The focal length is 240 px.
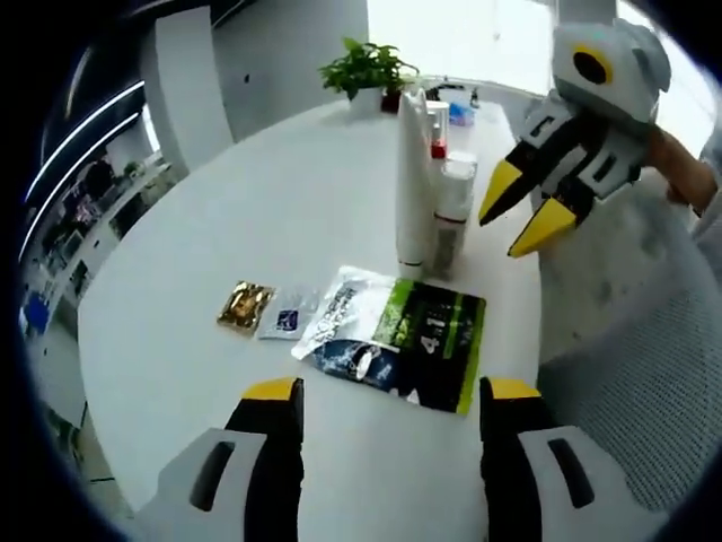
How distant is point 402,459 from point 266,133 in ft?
4.034

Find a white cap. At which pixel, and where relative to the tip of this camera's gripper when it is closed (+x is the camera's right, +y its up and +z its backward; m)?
[454, 209], offset (0.059, 0.106, -0.056)

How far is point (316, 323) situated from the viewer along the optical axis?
0.742ft

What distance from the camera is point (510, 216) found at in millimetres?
322

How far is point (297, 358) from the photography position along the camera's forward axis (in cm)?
20.4

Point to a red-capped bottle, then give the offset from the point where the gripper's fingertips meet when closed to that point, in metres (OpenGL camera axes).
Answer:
[438, 145], offset (0.051, 0.169, -0.060)

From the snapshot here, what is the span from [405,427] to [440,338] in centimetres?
8.4

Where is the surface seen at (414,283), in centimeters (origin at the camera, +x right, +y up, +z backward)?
(3.2, -0.5, -24.6)

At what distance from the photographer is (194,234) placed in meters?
0.365

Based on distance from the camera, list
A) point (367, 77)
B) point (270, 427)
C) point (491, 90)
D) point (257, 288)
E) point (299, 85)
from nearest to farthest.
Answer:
point (270, 427) → point (257, 288) → point (367, 77) → point (491, 90) → point (299, 85)

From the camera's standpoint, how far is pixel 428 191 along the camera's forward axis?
6.65 inches

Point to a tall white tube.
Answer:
(412,186)

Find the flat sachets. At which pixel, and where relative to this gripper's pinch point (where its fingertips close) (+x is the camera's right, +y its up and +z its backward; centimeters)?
[395, 339], offset (1.3, -0.3, -8.4)

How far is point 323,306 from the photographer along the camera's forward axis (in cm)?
23.9

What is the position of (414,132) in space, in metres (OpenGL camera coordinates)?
(0.019, 0.090, -0.127)

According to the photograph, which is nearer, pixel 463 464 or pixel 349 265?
pixel 463 464

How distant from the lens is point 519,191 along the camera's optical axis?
0.137 meters

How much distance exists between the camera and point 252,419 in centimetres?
6.5

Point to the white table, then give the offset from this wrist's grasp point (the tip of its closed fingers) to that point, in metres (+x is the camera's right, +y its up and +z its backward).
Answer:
(226, 259), offset (-0.235, 0.081, -0.179)

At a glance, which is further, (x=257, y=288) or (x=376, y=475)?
(x=257, y=288)

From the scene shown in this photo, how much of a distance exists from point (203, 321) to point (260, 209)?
23.4 centimetres

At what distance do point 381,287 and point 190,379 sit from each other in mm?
247

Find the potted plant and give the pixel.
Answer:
(367, 69)
